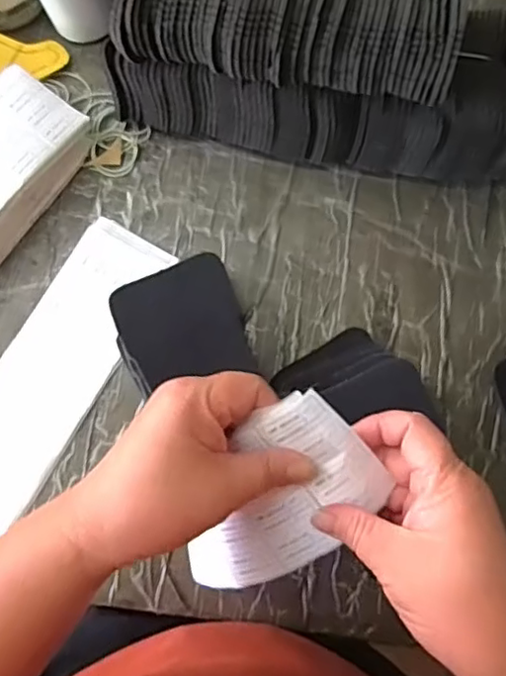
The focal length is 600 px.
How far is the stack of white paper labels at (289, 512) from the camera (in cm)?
34.0
